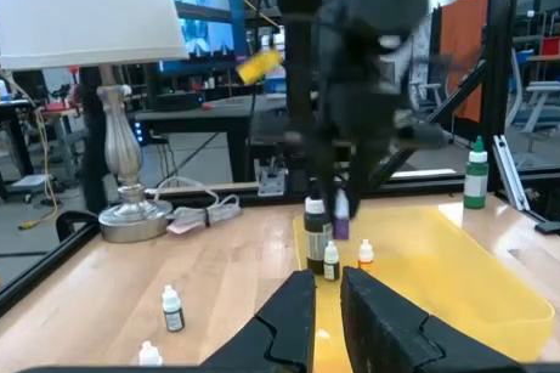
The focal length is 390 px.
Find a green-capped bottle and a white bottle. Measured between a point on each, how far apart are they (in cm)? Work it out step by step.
Green-capped bottle: at (475, 180), depth ≈ 65.7 cm
White bottle: at (170, 300), depth ≈ 40.2 cm
Offset across the image ≈ 45.8 cm
Depth offset = 65.7 − 40.2 = 25.5 cm
Straight-line distance = √(offset across the image² + depth offset²) = √(45.8² + 25.5²) = 52.4 cm
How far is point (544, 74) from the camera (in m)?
3.589
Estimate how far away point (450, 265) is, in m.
0.479
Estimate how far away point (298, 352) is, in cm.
6.3
